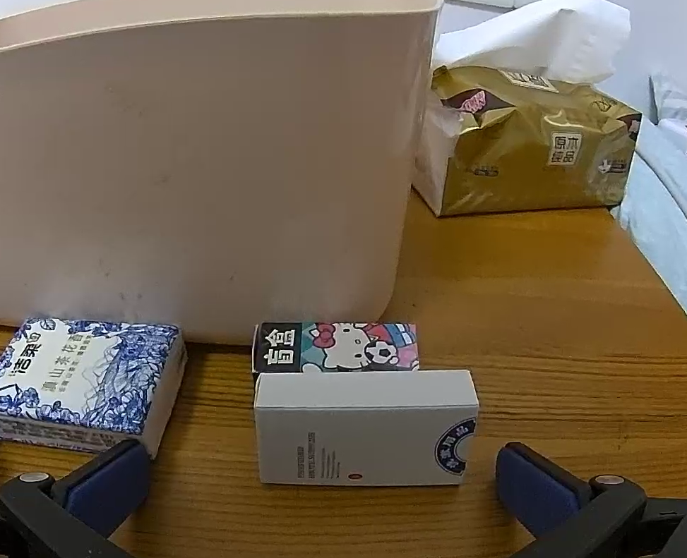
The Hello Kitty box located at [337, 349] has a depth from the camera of 159 mm.
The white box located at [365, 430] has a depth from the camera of 134 mm.
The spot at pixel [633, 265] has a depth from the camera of 251 mm.
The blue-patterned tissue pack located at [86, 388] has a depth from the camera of 144 mm.
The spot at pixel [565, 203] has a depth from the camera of 290 mm.
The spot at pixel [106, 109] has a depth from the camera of 122 mm.
